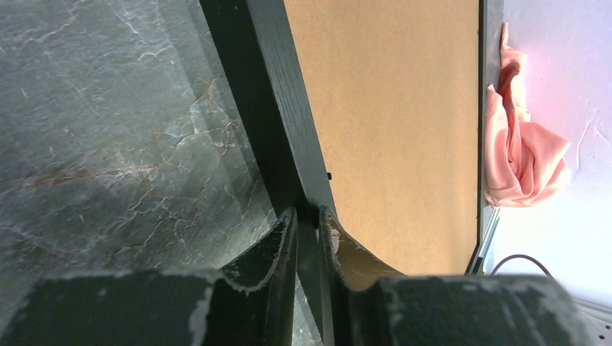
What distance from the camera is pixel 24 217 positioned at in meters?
0.085

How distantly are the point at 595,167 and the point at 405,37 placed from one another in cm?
61.6

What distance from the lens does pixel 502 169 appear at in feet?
1.663

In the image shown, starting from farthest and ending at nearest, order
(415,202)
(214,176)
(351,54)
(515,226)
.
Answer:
(515,226), (415,202), (351,54), (214,176)

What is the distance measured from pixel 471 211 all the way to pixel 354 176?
14.30 inches

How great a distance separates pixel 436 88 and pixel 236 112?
23.7 cm

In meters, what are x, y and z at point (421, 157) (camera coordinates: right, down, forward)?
(0.101, -0.015, 0.284)

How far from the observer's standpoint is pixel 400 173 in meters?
0.250

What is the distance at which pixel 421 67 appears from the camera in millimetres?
268

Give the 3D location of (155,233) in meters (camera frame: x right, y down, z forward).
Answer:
(-0.057, 0.022, 0.114)

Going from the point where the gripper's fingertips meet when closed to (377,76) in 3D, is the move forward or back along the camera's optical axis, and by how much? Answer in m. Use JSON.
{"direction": "forward", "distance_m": 0.062}

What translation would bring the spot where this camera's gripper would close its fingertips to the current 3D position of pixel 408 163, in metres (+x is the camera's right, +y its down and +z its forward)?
(0.085, -0.027, 0.113)

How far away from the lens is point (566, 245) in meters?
0.720

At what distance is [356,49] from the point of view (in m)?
0.187

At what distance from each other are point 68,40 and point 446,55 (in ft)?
1.063

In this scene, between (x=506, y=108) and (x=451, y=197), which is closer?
(x=451, y=197)

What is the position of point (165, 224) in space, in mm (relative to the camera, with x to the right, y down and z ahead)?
(-55, 19, 117)

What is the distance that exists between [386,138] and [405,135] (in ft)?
0.111

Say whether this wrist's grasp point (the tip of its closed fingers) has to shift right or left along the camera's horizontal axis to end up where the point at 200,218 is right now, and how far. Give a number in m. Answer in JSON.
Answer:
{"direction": "left", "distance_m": 0.043}

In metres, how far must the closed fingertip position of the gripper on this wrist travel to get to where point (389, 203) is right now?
0.110

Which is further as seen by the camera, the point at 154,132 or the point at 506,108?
the point at 506,108

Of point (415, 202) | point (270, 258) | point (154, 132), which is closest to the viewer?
point (270, 258)

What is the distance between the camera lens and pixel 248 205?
147 mm

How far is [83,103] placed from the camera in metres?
0.092

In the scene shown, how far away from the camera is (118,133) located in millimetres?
101

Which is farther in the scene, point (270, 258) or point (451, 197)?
point (451, 197)
